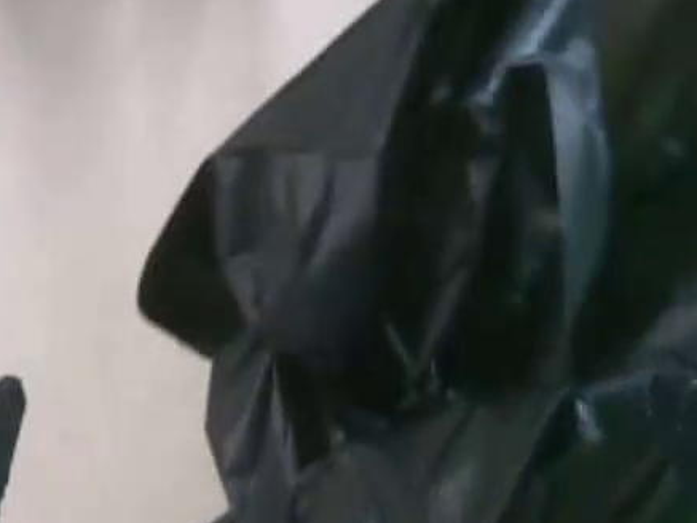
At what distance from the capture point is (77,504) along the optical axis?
534mm

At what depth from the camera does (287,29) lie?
22.97 inches

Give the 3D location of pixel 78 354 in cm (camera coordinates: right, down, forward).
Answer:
(-18.6, 4.8, 52.1)

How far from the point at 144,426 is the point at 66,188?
0.473 ft

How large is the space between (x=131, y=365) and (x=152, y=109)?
137 mm

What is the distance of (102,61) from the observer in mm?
504

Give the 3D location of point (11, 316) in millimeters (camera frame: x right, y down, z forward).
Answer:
(-220, 27, 490)

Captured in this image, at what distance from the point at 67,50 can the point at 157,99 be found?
0.066 metres

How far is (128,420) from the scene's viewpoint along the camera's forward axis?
1.804 ft

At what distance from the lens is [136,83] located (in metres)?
0.520

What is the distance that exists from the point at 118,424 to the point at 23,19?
8.58 inches

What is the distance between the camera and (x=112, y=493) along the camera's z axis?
0.549 meters

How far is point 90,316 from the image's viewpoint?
1.712 ft

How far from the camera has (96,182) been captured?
0.512 meters

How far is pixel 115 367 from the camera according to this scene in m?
0.538

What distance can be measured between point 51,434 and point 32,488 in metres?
0.031

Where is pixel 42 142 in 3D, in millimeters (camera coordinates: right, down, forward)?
(-197, -57, 487)
